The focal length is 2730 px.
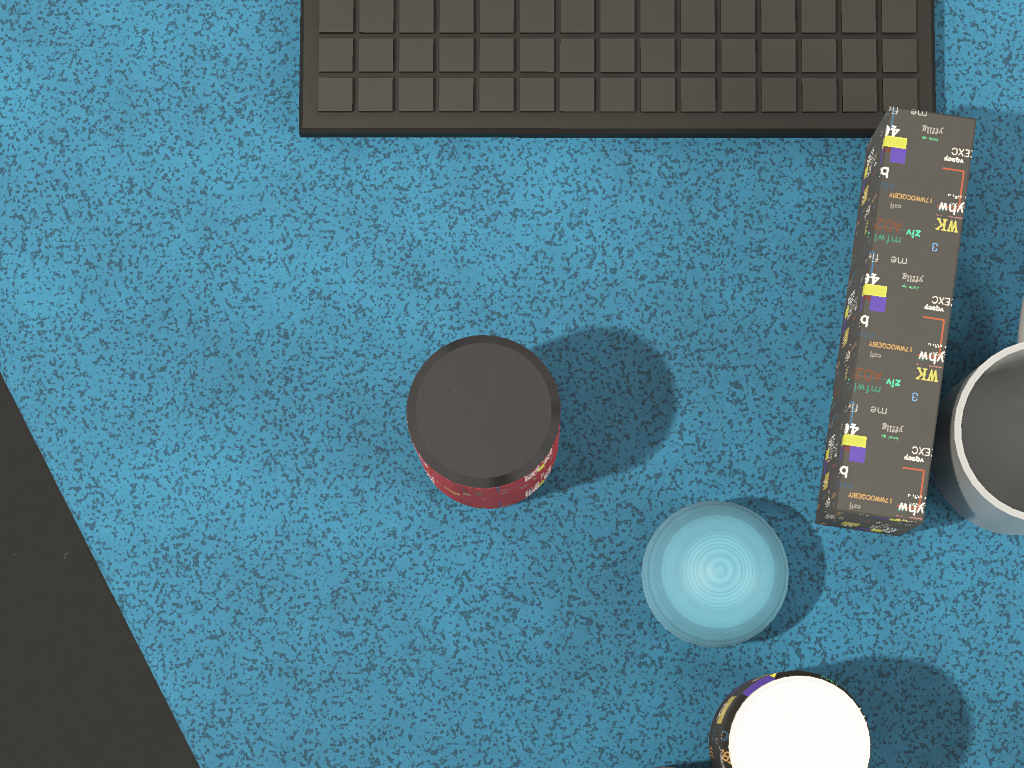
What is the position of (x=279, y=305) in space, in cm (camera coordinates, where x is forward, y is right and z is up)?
(129.2, -11.0, 3.7)

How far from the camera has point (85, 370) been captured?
1.29 meters

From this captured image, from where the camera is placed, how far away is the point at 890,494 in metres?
1.19

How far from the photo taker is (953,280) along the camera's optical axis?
1.20 metres

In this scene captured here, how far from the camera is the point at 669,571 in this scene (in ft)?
3.99

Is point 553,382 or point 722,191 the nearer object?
point 553,382

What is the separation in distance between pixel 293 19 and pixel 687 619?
0.35 metres

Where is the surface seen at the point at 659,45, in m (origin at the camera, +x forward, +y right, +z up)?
(1.288, 0.070, 0.160)

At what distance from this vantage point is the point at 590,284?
1292mm

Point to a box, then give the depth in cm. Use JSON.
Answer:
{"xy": [896, 322], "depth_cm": 120.1}

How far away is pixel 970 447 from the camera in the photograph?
1.28 m

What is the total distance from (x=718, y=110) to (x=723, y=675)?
26.5 centimetres

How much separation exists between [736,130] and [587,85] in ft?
0.24

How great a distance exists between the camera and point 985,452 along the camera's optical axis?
4.187 feet

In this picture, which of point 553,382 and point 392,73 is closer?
point 553,382

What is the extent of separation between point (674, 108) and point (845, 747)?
1.047 feet

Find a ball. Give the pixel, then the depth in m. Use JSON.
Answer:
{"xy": [715, 574], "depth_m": 1.208}

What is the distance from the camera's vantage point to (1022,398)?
127.9 centimetres
